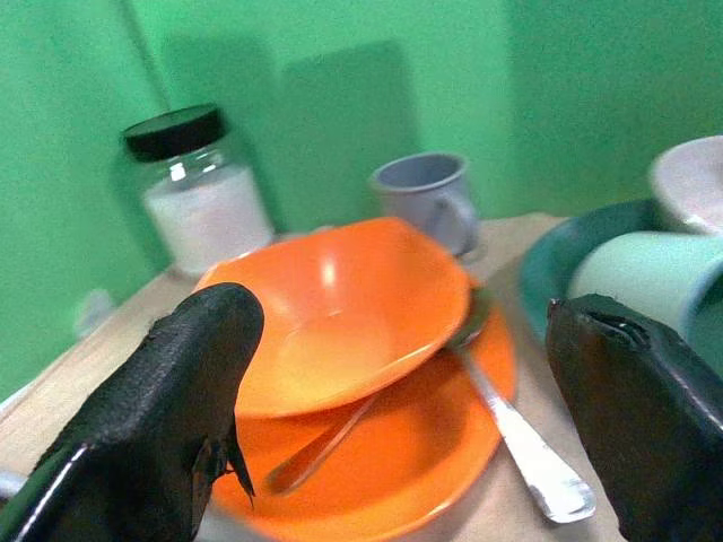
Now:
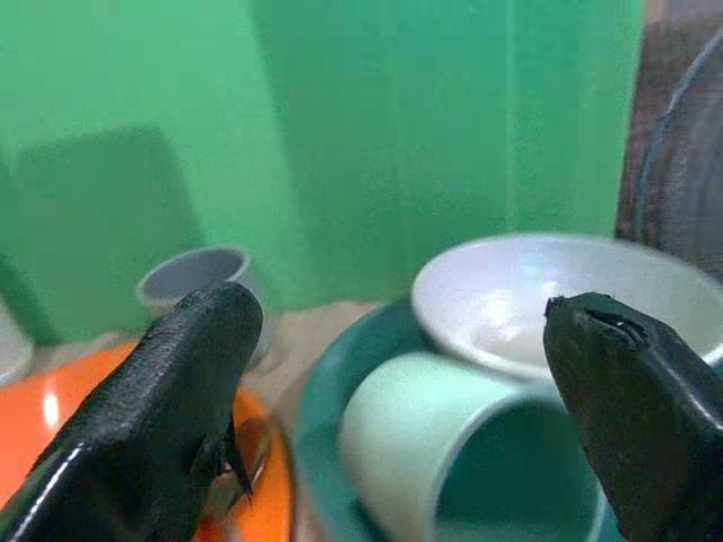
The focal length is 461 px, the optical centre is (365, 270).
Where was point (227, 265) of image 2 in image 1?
[443, 170]
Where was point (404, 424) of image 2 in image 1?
[642, 274]
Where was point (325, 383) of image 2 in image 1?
[536, 266]
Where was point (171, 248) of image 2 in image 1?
[393, 154]
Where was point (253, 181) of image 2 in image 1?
[475, 94]
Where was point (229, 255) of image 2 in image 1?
[448, 159]
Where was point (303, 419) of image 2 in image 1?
[520, 288]
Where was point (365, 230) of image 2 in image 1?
[573, 146]
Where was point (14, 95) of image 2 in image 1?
[294, 18]
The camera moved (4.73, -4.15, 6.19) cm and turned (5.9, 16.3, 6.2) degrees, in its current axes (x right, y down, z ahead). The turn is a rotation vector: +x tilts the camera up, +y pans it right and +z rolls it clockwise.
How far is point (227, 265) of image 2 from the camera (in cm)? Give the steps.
In image 1: (443, 170)
Lens distortion: small
Corrected for the turn = (443, 170) rotated by (-5.9, -16.3, -6.2) degrees = (302, 219)
Disparity in x = 302 - 227 = 75 px
Pixels from centre = 302 - 365 = -63 px
Depth = (focal length * move right - pixels from centre * move ahead) / disparity = (461 * 4.73 - (-63) * 6.19) / 75 = (2180.53 - (-389.97)) / 75 = 2570.5 / 75 = 34.3 cm
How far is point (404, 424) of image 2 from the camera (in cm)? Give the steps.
In image 1: (642, 274)
Lens distortion: small
Corrected for the turn = (642, 274) rotated by (-5.9, -16.3, -6.2) degrees = (488, 299)
Disparity in y = 299 - 424 = -125 px
Pixels from centre = 299 - 270 = 29 px
Depth = (focal length * move down - pixels from centre * move ahead) / disparity = (461 * (-4.15) - 29 * 6.19) / (-125) = (-1913.15 - 179.51) / (-125) = -2092.66 / (-125) = 16.7 cm
